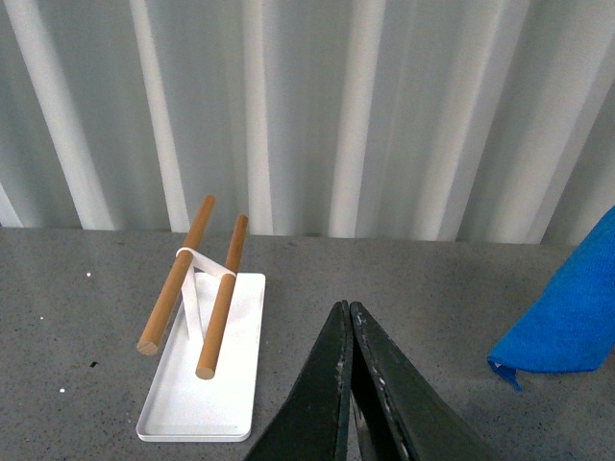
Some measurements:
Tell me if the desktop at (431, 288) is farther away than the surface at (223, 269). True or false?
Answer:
True.
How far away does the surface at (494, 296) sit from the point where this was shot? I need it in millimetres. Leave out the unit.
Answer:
564
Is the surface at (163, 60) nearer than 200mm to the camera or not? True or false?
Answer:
False.
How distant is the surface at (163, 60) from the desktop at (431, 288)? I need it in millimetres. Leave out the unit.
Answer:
497
